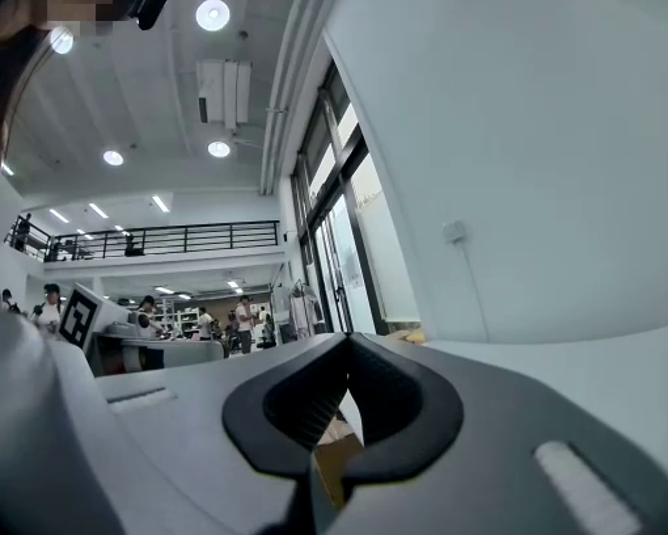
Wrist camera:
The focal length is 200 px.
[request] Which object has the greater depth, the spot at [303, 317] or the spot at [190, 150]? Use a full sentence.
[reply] Of the spot at [303, 317] and the spot at [190, 150], the more distant from the viewpoint is the spot at [190, 150].
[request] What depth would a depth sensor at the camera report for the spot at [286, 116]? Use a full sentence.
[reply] The spot at [286, 116] has a depth from the camera of 3.57 metres.
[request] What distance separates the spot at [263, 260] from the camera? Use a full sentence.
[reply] The distance from the camera to the spot at [263, 260] is 5.37 metres.
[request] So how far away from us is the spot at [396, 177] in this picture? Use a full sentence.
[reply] The distance between the lens and the spot at [396, 177] is 1.13 metres.
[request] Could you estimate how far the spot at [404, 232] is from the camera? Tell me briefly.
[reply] The spot at [404, 232] is at a depth of 1.13 metres.
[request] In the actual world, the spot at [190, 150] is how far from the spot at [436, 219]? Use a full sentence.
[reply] As the crow flies, the spot at [190, 150] to the spot at [436, 219] is 6.56 metres.
